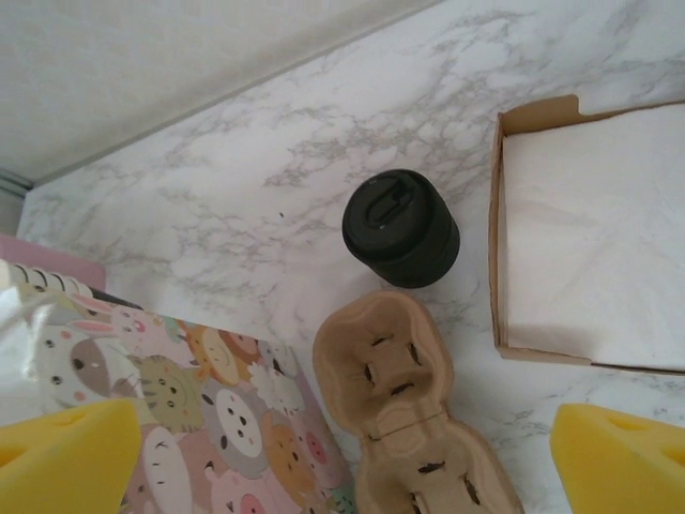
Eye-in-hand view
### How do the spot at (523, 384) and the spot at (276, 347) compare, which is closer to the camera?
The spot at (523, 384).

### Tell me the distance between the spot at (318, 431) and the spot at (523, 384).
0.180 m.

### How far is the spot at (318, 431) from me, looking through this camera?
0.376 m.

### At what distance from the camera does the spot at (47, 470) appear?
0.067 m.

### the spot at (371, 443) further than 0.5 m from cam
No.

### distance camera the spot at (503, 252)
0.349 m.

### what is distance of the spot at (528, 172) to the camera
0.364 m.

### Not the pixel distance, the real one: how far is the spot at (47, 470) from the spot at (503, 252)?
0.337 m.

